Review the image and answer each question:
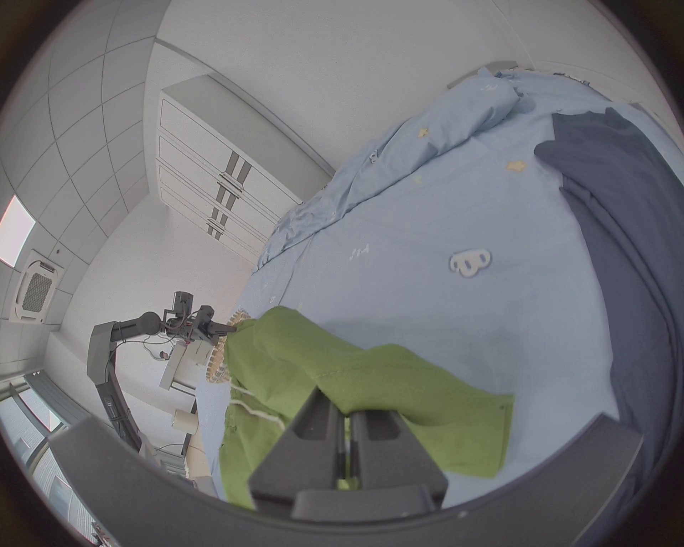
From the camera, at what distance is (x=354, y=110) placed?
1073 millimetres

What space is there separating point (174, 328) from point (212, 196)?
5.354ft

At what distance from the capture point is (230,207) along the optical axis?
1.556m

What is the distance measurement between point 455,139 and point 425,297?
39.6 centimetres

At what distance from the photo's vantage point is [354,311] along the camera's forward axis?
29.9 centimetres

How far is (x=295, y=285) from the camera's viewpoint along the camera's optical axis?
0.543 m

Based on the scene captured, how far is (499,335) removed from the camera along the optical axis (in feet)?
0.432

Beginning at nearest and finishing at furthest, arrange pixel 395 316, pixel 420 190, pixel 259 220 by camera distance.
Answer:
pixel 395 316, pixel 420 190, pixel 259 220

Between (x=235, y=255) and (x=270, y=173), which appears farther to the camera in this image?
(x=235, y=255)

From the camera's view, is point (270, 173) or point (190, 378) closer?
point (270, 173)

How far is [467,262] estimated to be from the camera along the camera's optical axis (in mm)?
197

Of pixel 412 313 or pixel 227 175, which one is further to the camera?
pixel 227 175

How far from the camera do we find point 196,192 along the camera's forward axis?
1.473m

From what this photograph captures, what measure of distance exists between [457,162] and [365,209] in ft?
0.856

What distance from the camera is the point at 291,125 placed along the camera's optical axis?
49.85 inches

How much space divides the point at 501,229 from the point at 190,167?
6.734 ft

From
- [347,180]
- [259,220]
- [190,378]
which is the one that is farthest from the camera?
[190,378]

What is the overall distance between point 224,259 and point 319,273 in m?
2.424

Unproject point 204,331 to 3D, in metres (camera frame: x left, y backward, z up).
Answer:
(0.359, -0.404, -0.150)

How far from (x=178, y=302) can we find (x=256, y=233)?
1.561 metres

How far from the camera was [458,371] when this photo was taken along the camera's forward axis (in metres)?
0.143

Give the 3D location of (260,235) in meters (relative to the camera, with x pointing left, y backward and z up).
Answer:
(0.846, -1.829, 0.402)

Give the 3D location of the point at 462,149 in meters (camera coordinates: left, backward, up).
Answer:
(-0.272, -0.318, 0.281)
